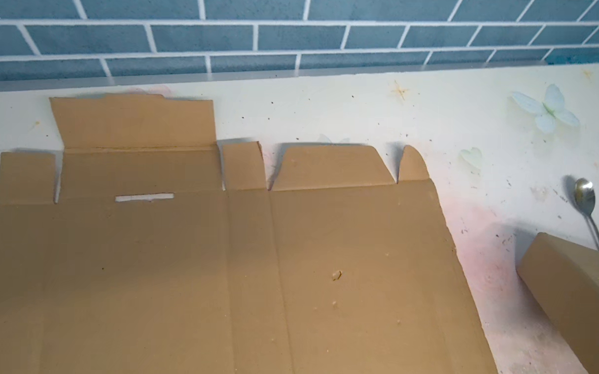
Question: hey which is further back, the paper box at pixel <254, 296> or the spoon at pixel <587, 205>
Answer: the spoon

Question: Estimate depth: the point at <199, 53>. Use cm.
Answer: around 46.4 centimeters

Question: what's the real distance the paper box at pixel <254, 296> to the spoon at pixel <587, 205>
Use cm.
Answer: around 46.5 centimeters

